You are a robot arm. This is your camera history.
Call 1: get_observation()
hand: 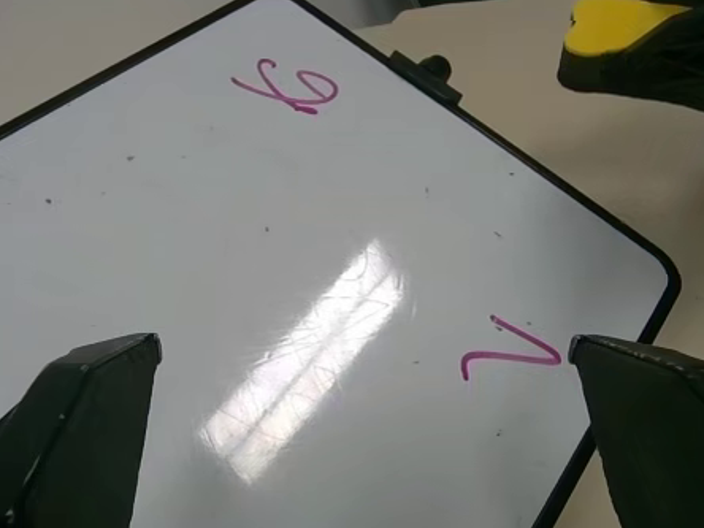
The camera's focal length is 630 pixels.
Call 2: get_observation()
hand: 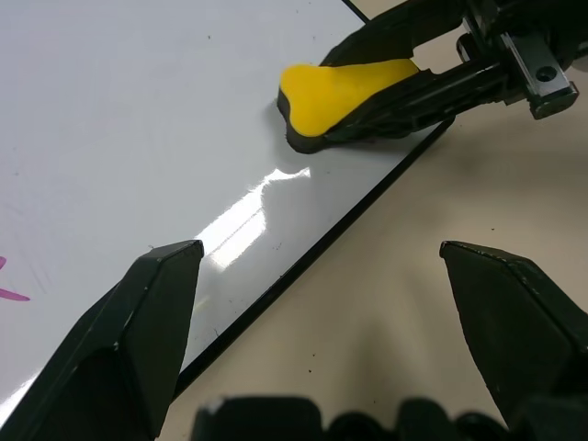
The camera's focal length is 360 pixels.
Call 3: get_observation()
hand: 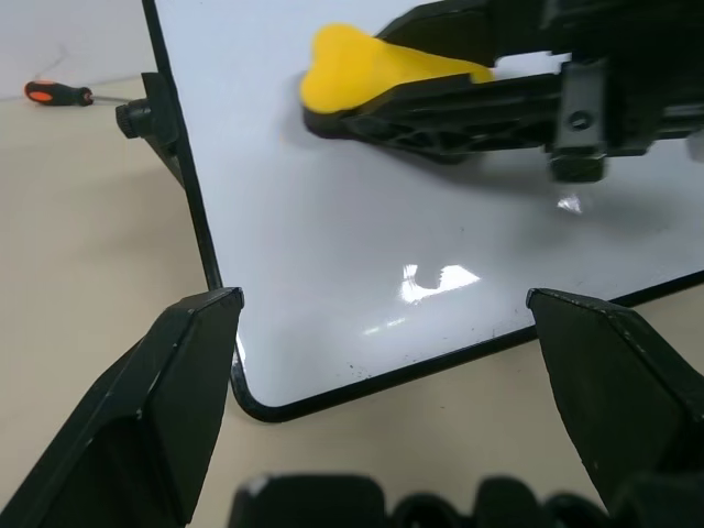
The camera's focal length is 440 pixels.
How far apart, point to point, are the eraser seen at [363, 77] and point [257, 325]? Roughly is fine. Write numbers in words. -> Ten centimetres
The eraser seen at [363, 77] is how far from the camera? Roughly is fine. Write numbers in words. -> Sixteen centimetres
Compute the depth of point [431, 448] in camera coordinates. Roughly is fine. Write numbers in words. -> Fourteen centimetres
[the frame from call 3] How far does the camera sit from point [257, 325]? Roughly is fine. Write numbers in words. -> Fifteen centimetres
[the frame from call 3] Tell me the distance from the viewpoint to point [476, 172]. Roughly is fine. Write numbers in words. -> Seventeen centimetres
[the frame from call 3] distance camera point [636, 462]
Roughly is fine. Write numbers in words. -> Seven centimetres
